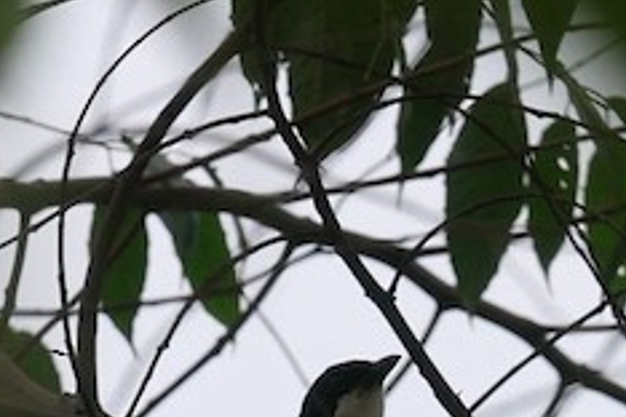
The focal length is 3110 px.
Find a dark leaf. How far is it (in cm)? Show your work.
Pixel: (485, 188)
Edges: (469, 300), (498, 86)
Size in pixels = √((498 − 469)² + (300 − 86)²) = 216 px
Physical size ≈ 9.0 cm
Distance = focal length × physical size ÷ size in pixels = 3110 × 9.0 ÷ 216 = 129.6 cm
